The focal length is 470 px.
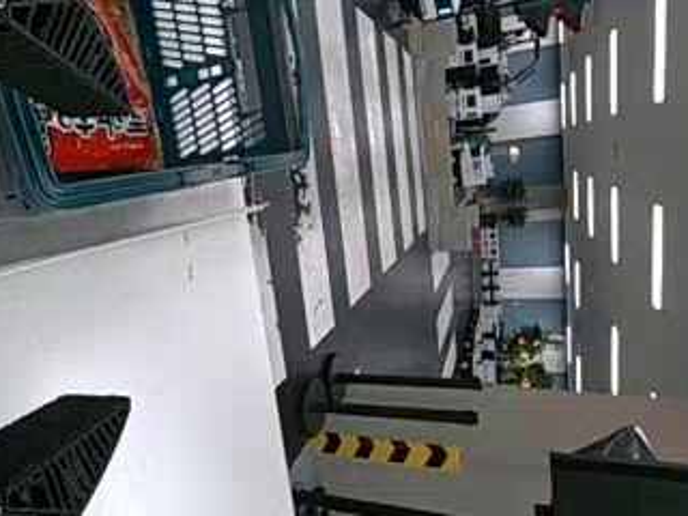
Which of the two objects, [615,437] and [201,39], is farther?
[615,437]

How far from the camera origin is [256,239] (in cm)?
212.1

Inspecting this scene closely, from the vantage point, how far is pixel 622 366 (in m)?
7.502

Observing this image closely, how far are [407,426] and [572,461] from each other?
3.912ft

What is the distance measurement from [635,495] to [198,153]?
5.385ft

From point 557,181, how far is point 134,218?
14808 millimetres

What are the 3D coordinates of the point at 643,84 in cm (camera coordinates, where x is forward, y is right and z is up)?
(593.9, 366.3, 212.8)

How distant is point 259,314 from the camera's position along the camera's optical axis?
64.8 centimetres

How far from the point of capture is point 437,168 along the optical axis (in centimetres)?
696.6

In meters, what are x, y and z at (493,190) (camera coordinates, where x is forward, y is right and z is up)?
(14.178, 4.408, 2.018)

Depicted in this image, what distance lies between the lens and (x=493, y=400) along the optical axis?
2.840 m

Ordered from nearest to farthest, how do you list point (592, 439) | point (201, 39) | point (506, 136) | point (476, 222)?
point (201, 39) → point (592, 439) → point (476, 222) → point (506, 136)

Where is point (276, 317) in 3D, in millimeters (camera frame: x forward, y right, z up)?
(2274, -335, -290)

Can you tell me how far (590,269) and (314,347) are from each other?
9066 millimetres

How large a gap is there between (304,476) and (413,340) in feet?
10.073

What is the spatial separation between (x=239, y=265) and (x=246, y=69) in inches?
10.24

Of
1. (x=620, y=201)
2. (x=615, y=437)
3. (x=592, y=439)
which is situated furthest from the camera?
(x=620, y=201)

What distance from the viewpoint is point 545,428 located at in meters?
2.522

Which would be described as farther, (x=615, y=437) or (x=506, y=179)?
(x=506, y=179)

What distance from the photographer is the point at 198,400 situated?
1.691 feet

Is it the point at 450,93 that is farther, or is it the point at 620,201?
the point at 450,93

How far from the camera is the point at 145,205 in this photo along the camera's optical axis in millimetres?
456

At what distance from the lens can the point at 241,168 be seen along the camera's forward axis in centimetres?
33.6
